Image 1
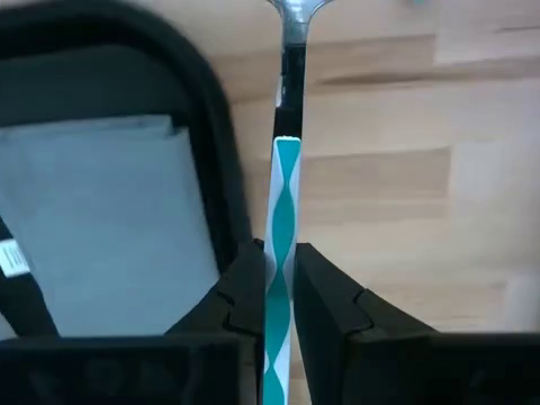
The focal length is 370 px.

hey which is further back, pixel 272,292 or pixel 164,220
Pixel 164,220 is the more distant one.
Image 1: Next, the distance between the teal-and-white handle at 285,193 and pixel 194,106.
Roughly 0.118 meters.
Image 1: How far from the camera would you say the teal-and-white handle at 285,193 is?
Depth: 0.095 meters.
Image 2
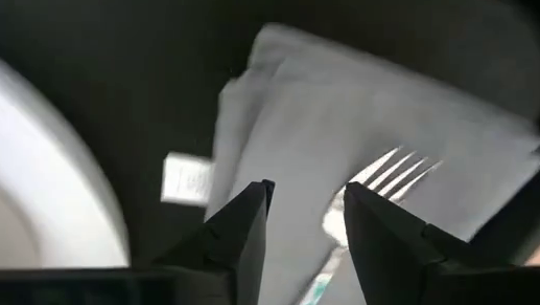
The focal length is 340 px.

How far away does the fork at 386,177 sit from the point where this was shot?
I'd say 0.155 meters.
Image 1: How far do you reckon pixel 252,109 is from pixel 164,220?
It comes to 0.084 meters.
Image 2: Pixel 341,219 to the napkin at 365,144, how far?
0.043 meters
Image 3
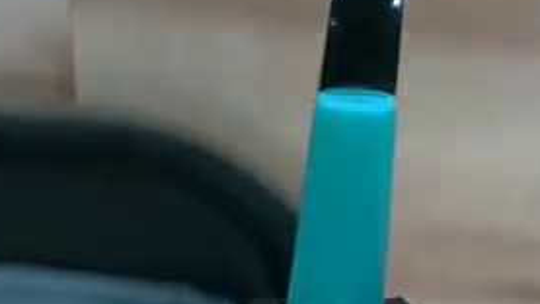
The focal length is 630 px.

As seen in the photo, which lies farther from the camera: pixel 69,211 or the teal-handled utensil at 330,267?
My answer is pixel 69,211.
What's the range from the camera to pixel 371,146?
The depth is 0.087 meters.
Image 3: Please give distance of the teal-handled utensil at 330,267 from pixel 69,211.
Estimated: 0.124 meters.
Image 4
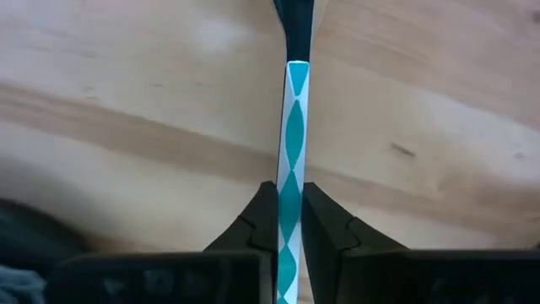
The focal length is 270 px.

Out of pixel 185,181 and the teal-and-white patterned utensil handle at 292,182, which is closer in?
Looks like the teal-and-white patterned utensil handle at 292,182.
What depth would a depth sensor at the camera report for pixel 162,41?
Maybe 0.097 meters.
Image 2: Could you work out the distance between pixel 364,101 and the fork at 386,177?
That's roughly 0.039 meters.
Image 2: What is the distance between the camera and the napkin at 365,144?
It's roughly 0.148 meters from the lens.
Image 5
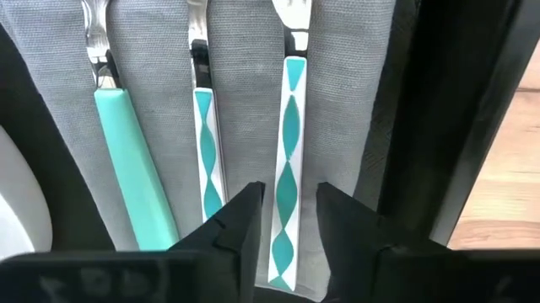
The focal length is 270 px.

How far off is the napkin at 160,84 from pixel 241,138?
It comes to 0.035 meters.
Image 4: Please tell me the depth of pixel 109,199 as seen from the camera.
Roughly 0.134 meters from the viewpoint.
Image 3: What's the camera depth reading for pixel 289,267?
I'd say 0.178 meters.
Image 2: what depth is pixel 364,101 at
It's 0.139 meters away.
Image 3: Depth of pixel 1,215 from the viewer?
Approximately 0.194 meters.
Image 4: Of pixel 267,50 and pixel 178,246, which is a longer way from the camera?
Pixel 178,246 is further away.
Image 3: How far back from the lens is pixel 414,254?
I'd say 0.196 meters.
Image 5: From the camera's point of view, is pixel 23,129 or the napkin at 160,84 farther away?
Pixel 23,129.
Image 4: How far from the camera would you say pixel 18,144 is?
Looks like 0.117 meters.
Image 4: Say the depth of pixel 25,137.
It's about 0.115 meters away.
